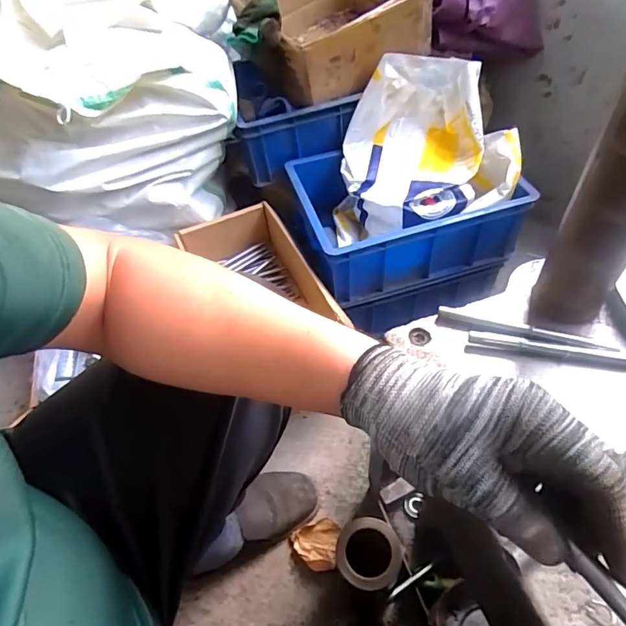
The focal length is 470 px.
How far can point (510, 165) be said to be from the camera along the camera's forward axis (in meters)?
0.828

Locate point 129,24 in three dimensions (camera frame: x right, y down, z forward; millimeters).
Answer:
(-301, -475, 779)

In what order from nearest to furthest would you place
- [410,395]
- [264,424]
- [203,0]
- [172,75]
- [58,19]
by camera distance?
[410,395] → [264,424] → [58,19] → [172,75] → [203,0]

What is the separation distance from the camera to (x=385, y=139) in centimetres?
94.9

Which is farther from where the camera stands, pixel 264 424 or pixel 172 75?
pixel 172 75

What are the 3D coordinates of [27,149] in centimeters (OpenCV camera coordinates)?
(-48.4, -27.7, 80.2)

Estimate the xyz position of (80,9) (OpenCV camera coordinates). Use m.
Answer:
(-0.357, -0.467, 0.727)

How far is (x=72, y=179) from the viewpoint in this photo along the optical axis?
0.814 metres

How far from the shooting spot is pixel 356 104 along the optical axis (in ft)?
2.962

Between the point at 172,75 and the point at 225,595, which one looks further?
the point at 172,75

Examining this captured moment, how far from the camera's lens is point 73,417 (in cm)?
43.0

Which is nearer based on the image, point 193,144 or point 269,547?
point 269,547

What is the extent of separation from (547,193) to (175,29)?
978mm

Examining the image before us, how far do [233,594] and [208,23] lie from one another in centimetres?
101.9

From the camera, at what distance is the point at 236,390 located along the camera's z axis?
35.2 cm

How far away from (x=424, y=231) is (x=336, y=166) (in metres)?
0.266

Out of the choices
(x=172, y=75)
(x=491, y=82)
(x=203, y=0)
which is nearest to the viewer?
(x=172, y=75)

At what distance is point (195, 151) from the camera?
2.879 feet

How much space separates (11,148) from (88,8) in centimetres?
26.7

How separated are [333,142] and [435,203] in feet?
0.795

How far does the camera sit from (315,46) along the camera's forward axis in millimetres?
819

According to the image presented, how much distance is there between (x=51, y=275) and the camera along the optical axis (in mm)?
316

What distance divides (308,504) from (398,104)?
73.7 cm
